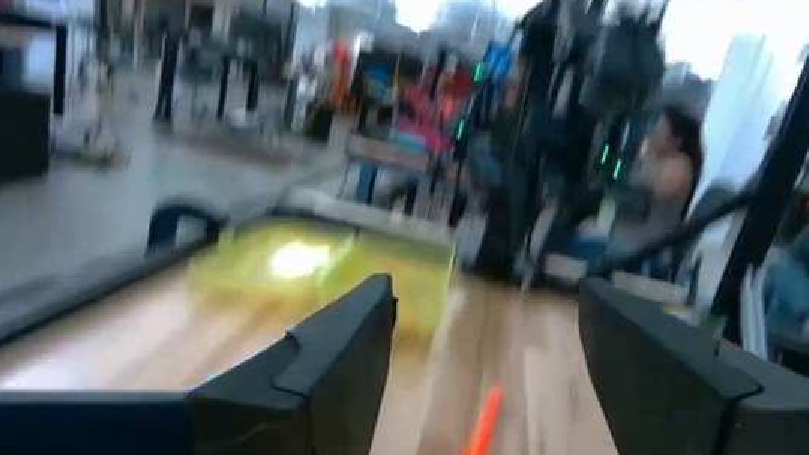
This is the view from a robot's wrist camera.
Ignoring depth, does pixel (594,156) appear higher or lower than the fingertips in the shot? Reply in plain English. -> Pixel (594,156) is higher in the shot.
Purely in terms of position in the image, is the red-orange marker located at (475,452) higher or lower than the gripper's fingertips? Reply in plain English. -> The red-orange marker located at (475,452) is lower in the image.
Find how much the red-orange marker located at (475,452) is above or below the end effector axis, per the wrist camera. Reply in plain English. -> In the wrist view, the vertical jog that puts the tool tip in line with the red-orange marker located at (475,452) is 24.2 cm down.
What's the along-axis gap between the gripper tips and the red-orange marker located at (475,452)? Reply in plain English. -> Depth-wise, along the approach, the red-orange marker located at (475,452) lies in front of the fingers by 19.0 cm.
